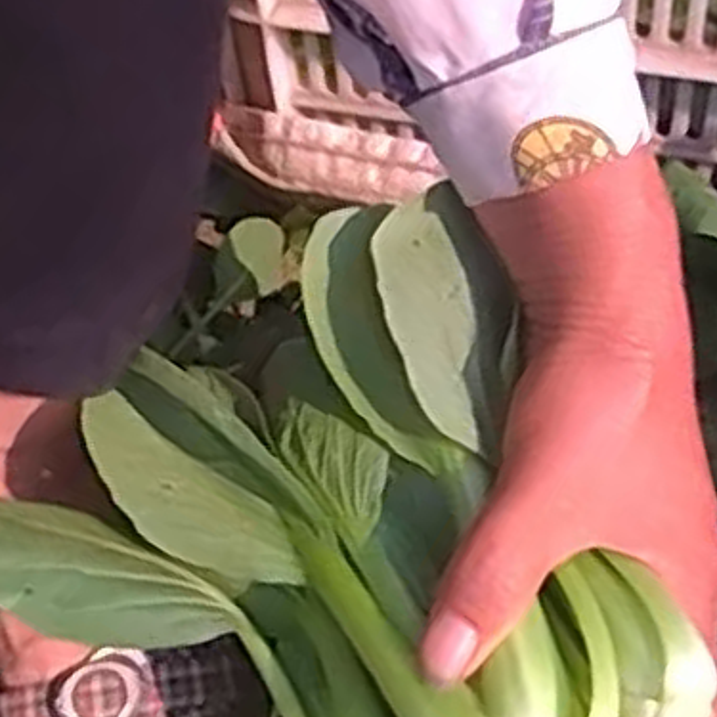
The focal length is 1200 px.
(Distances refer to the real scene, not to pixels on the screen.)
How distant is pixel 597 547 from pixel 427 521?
4.7 cm

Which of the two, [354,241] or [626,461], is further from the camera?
[354,241]

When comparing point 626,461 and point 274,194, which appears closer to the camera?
point 626,461

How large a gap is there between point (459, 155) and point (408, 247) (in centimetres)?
2.9

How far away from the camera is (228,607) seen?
1.110 feet

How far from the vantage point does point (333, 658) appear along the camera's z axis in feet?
1.08

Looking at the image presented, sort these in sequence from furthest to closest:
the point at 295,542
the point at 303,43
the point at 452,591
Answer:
the point at 303,43
the point at 295,542
the point at 452,591

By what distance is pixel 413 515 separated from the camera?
0.32 metres

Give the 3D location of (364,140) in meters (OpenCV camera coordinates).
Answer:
(0.003, -0.093, 0.516)

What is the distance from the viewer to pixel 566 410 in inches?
11.61

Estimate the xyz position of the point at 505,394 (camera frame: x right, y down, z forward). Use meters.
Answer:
(0.040, 0.010, 0.325)

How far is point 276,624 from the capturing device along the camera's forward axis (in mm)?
338

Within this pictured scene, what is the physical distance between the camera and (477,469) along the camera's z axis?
307 millimetres

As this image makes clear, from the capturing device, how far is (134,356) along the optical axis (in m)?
0.34

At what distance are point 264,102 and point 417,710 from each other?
1.035 ft

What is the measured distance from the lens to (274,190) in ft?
1.78

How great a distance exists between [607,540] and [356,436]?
0.237 ft

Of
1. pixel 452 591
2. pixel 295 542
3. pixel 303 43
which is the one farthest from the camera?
pixel 303 43

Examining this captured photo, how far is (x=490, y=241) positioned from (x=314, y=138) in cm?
19.8

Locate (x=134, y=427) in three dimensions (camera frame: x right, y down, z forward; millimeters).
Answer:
(-64, 20, 350)

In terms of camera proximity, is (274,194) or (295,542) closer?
(295,542)

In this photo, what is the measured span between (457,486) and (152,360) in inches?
3.64

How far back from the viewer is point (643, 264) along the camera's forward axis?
307 mm
